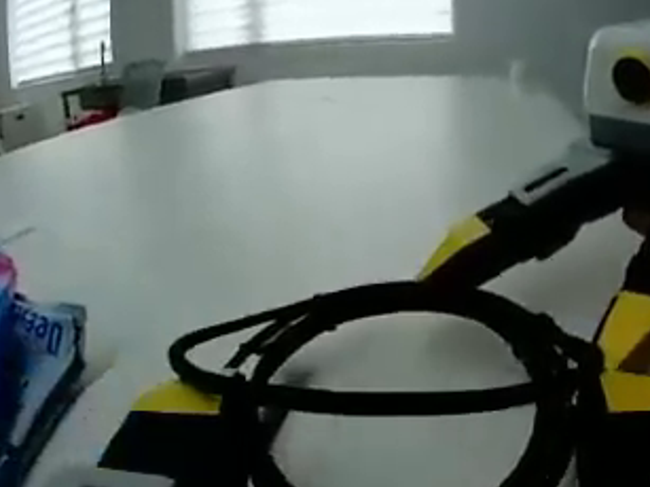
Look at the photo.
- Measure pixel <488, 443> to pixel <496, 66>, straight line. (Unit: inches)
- roughly 84.2in
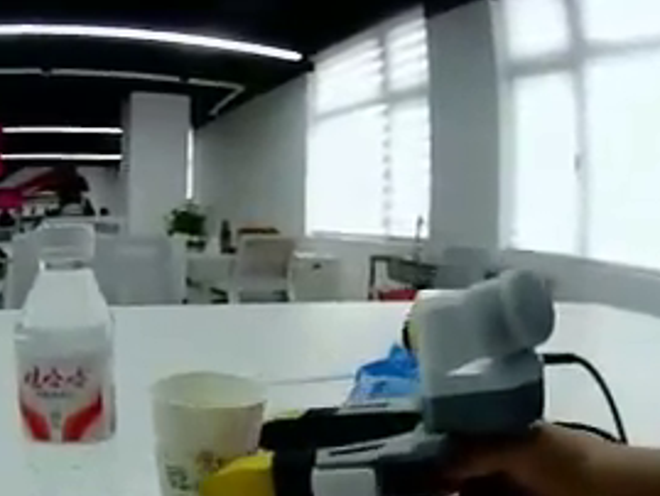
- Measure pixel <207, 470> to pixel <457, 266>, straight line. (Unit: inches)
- roughly 117.9in
